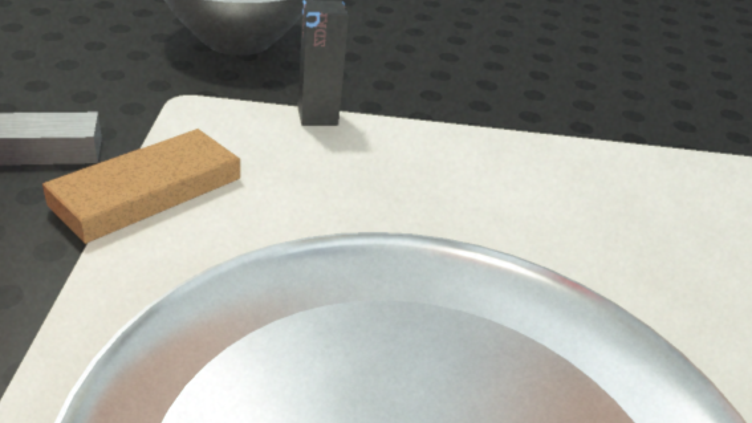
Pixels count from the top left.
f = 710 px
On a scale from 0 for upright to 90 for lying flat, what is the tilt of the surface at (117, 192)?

90 degrees.

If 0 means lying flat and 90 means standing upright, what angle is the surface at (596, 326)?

28 degrees.

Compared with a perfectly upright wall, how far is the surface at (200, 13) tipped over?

25 degrees.

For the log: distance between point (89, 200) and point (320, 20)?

134 millimetres.

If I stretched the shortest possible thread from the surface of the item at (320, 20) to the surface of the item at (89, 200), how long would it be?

54 millimetres.

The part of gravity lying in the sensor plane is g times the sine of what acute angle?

54 degrees.

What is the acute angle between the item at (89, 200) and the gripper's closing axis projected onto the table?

44 degrees.

